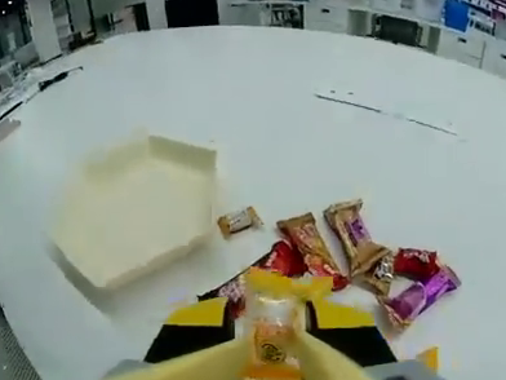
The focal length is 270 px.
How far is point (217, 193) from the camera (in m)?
0.308
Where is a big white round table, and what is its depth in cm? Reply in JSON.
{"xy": [478, 145], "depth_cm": 36.4}
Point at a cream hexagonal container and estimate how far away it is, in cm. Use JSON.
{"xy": [136, 212], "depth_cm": 28.0}
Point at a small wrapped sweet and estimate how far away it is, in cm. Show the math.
Pixel: (238, 220)
Endpoints: (220, 228), (256, 215)
Size in pixels = sqrt((256 - 220)**2 + (228 - 215)**2) = 38 px
Actual size ~ 3.8 cm
Distance from the camera = focal length * actual size / size in pixels = 270 * 3.8 / 38 = 27.0 cm
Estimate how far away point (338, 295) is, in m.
0.213
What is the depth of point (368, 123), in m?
0.407
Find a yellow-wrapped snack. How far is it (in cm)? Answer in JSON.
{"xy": [271, 328], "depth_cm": 11.7}
